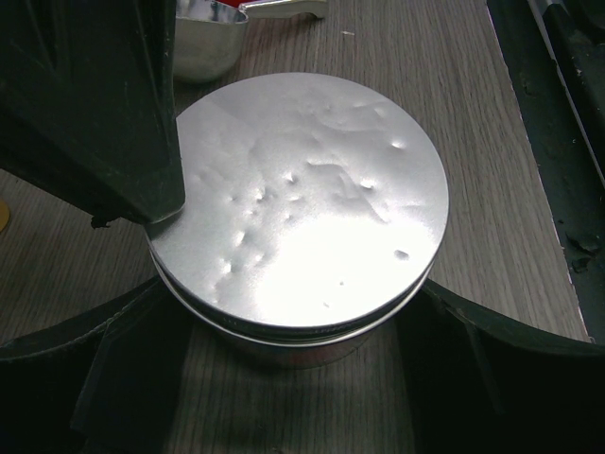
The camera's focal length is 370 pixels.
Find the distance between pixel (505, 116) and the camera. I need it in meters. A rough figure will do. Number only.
0.20
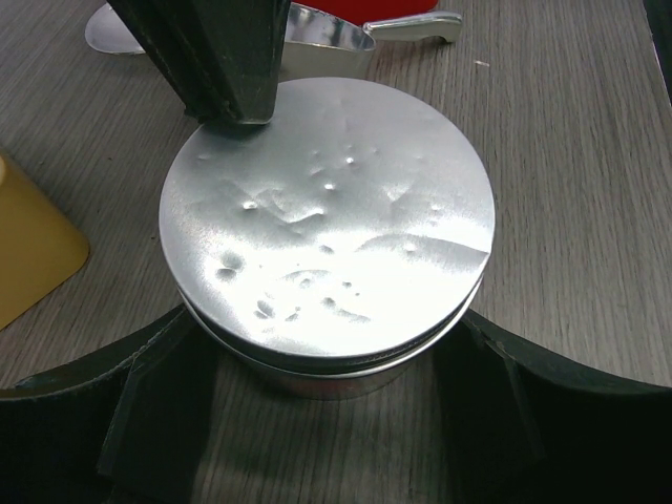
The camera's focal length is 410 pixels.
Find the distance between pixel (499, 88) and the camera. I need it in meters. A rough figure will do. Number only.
0.21
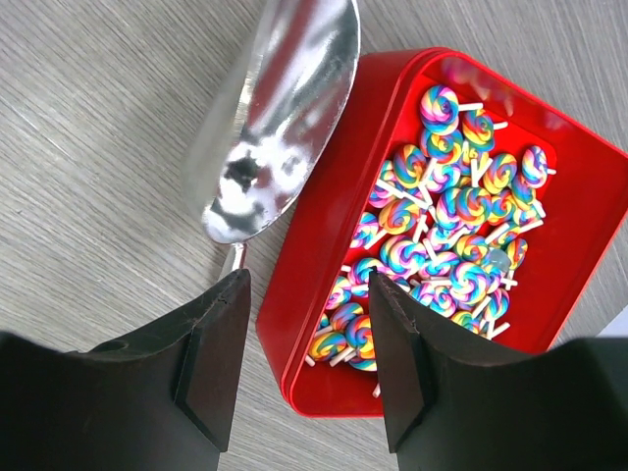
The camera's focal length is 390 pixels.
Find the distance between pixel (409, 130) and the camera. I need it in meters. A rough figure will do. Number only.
0.22
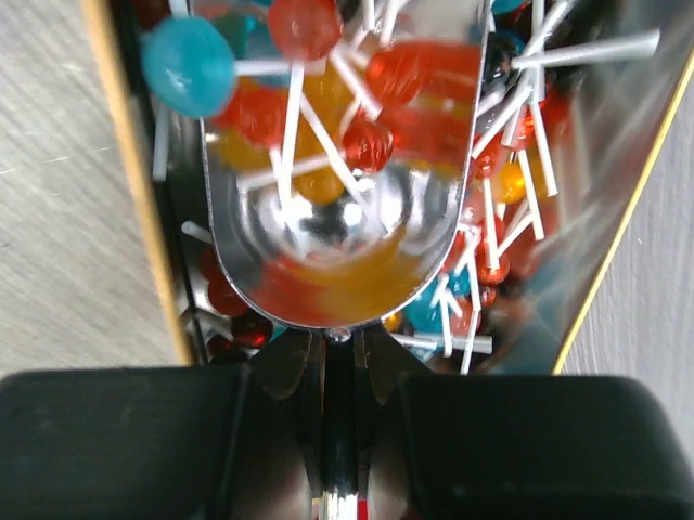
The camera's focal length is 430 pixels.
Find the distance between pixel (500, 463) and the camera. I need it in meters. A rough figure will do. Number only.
0.03
